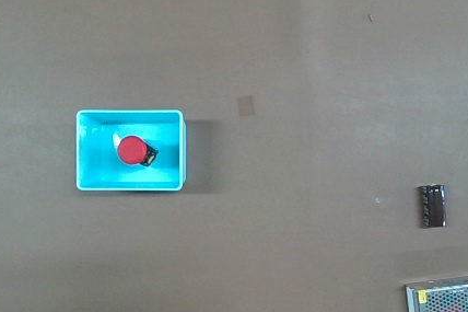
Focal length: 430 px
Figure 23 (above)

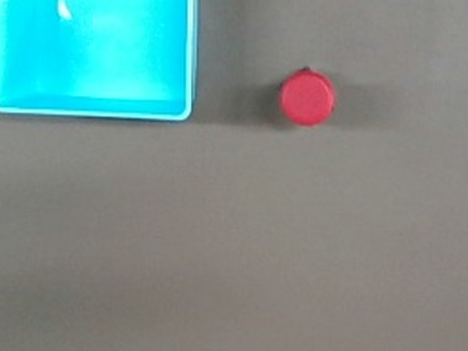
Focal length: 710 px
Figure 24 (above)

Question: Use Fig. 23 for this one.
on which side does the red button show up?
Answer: Left.

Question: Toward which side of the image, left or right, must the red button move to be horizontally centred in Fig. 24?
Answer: Left.

